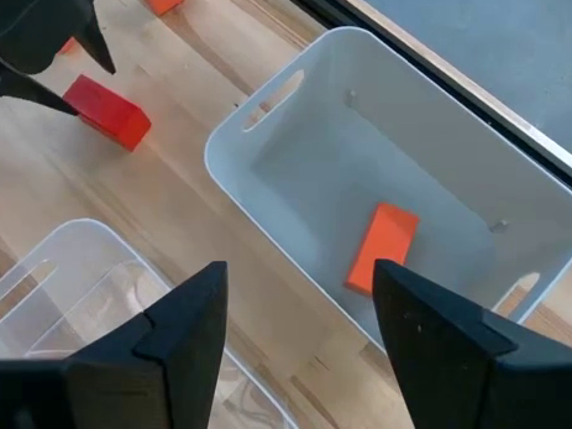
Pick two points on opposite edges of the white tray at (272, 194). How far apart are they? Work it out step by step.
True size ≈ 19.9 cm
Edges: (276, 74), (524, 318)
Size in pixels = √((524 - 276)² + (318 - 74)²) = 348 px
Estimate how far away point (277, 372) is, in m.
0.278
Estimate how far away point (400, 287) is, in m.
0.087
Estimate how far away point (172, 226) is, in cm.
31.0
